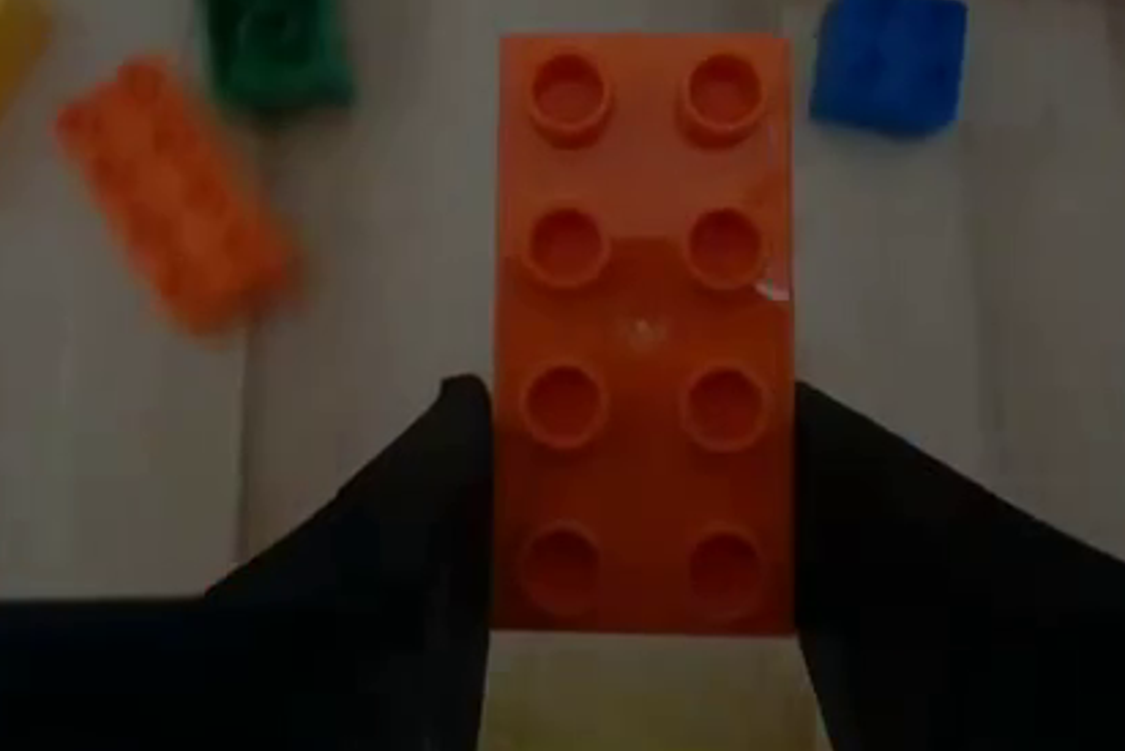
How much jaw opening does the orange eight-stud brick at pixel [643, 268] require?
30 millimeters.
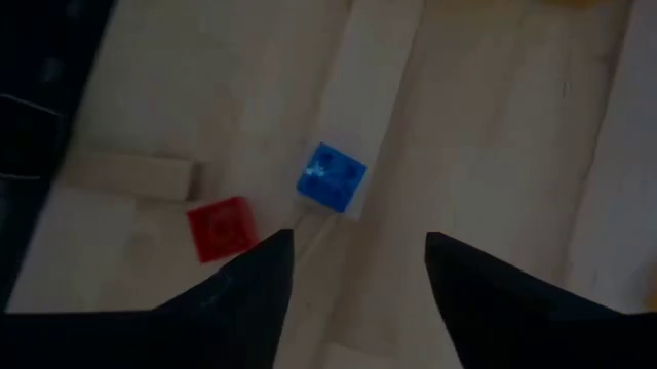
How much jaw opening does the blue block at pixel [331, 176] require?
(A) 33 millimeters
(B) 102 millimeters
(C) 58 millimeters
A
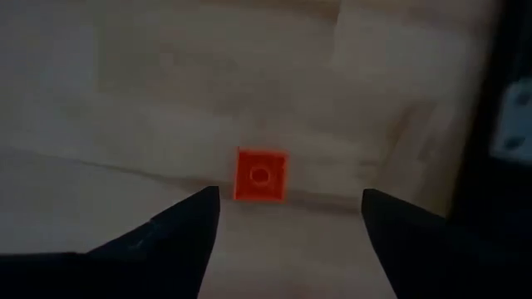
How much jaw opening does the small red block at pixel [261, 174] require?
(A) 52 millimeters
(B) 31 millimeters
B
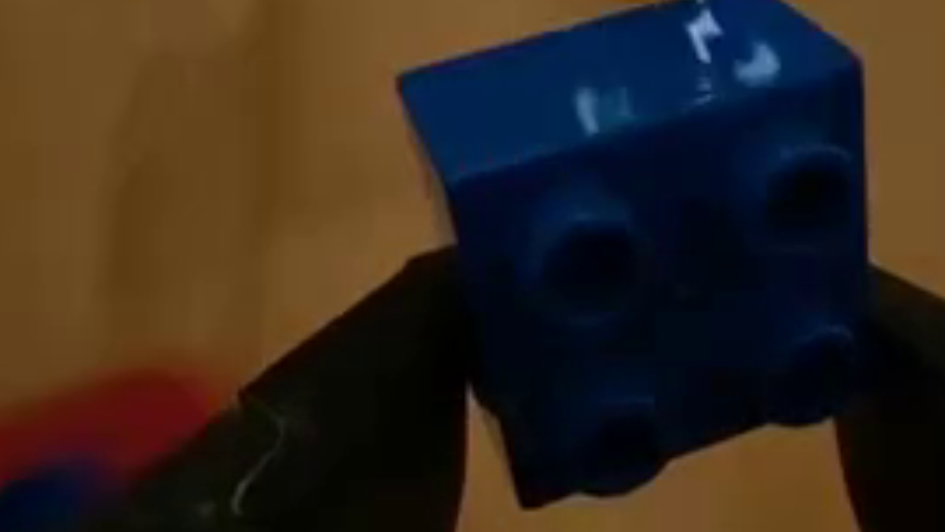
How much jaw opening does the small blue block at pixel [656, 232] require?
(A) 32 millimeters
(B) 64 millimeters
A
